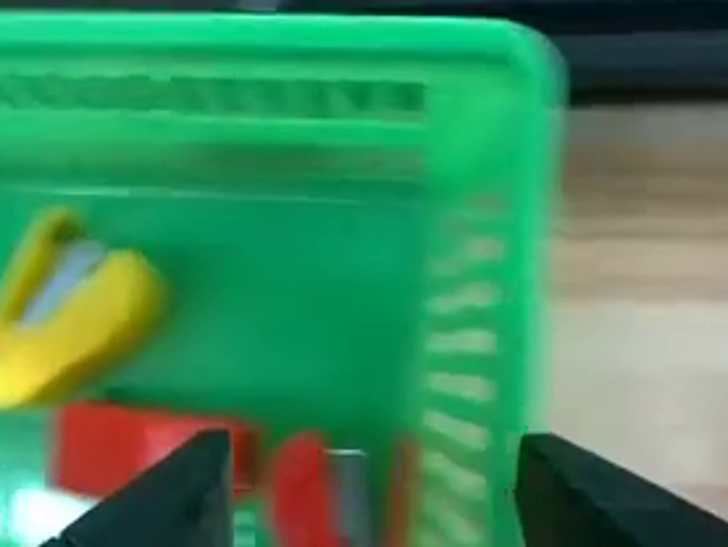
the spot at pixel (663,22) distance from viewpoint:
6.1 in
camera range to the spot at pixel (626,132):
6.8 in
the spot at pixel (445,27) depth (from camera):
4.6 in
depth at the spot at pixel (195,493):
3.3 in
the spot at pixel (61,458)–the spot at pixel (195,493) distance:
3.6 in
depth at the spot at pixel (61,458):
6.4 in
